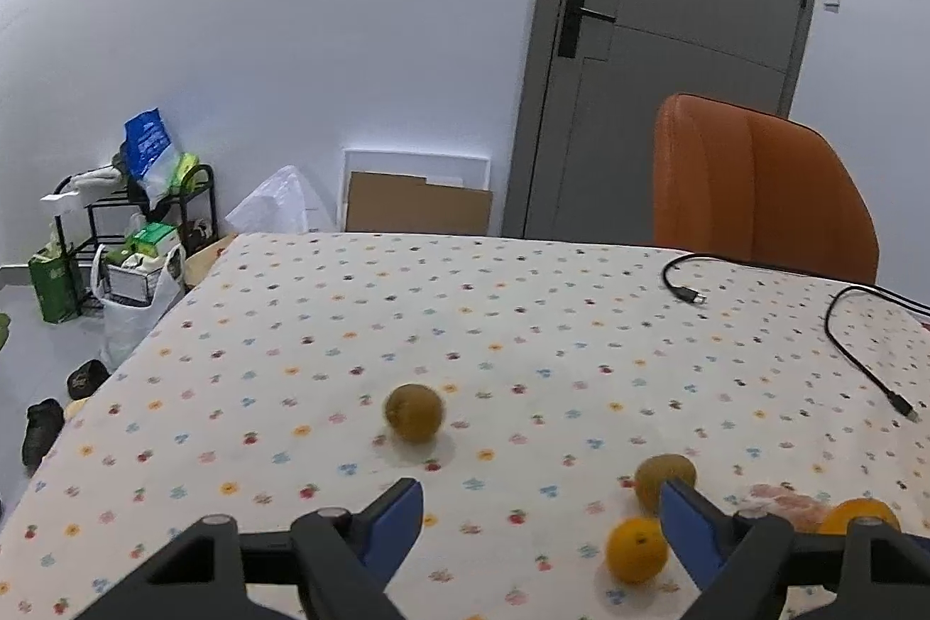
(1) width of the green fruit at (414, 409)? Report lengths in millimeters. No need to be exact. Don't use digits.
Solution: Twenty-seven millimetres
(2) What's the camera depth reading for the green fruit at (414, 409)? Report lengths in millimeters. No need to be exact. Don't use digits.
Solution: Two hundred twenty-nine millimetres
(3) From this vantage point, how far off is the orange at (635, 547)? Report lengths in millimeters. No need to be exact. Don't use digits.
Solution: One hundred eighty-four millimetres
